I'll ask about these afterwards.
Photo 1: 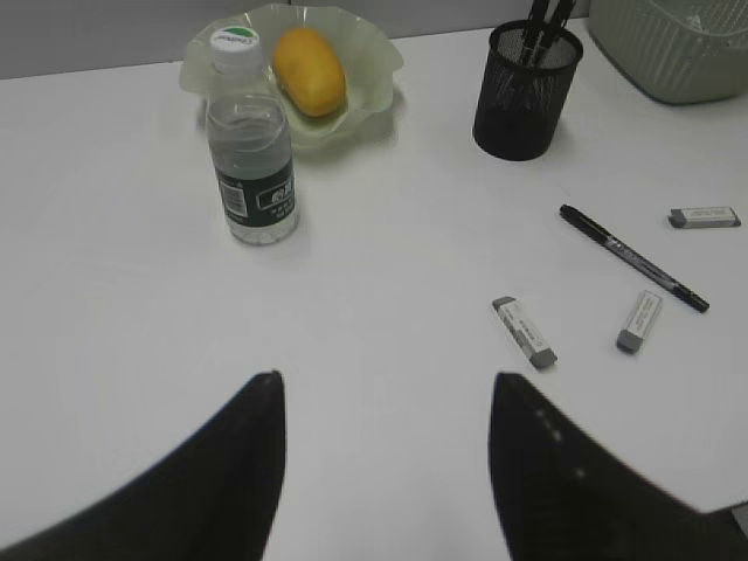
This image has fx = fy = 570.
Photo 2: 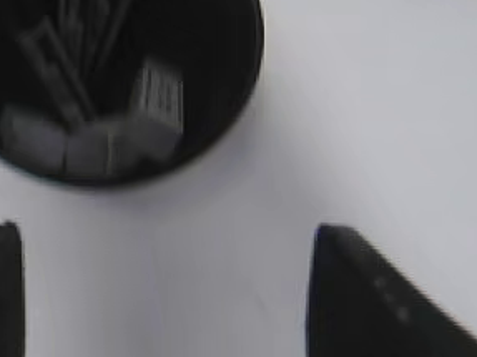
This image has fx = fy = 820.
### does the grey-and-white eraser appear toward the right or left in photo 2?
Left.

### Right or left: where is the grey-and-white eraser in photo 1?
Right.

